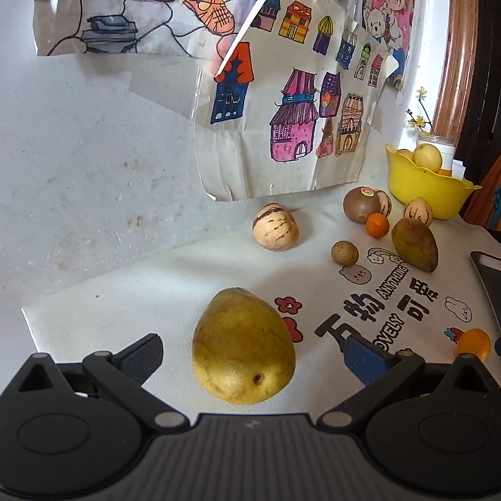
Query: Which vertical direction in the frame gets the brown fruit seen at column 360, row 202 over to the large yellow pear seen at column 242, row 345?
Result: down
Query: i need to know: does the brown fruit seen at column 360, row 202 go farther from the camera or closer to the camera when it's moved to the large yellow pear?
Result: closer
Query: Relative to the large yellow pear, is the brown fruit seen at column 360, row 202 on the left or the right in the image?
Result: right
